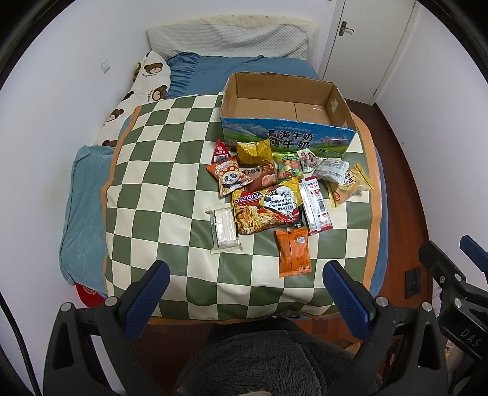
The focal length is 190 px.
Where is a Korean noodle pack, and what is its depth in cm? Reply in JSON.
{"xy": [266, 208], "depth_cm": 30.0}
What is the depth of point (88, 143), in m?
0.790
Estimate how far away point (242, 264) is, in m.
0.293
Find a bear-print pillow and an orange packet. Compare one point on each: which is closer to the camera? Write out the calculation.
Bear-print pillow: pixel (143, 88), depth ≈ 102.9 cm
Orange packet: pixel (293, 252), depth ≈ 28.8 cm
Comparison: 28.8 < 102.9
Closer to the camera: orange packet
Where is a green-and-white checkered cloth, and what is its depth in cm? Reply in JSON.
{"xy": [158, 170], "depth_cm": 34.9}
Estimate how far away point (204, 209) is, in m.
0.326
